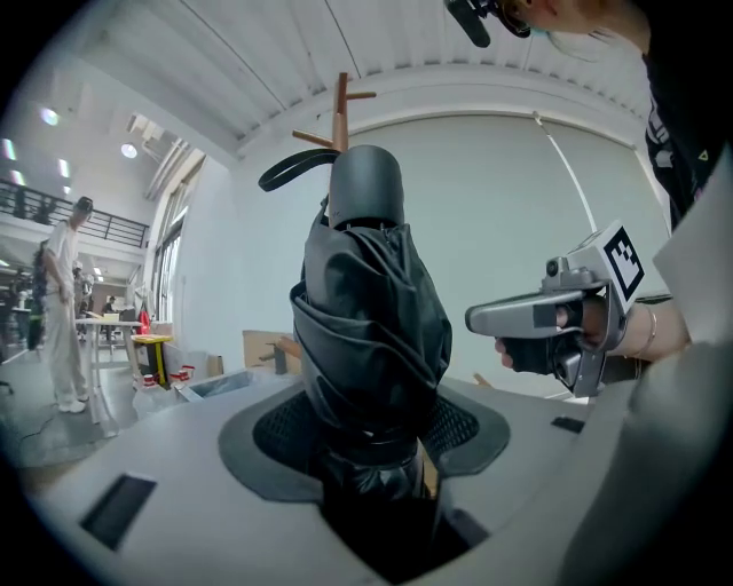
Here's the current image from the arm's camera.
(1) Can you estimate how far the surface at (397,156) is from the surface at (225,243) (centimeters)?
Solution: 164.5
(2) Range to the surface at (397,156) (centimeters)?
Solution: 115.4
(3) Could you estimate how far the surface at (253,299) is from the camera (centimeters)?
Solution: 108.4
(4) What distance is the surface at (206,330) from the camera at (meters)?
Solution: 1.267
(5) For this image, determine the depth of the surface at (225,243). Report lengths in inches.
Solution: 49.9
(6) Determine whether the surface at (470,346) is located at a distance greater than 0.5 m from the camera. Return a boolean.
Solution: true
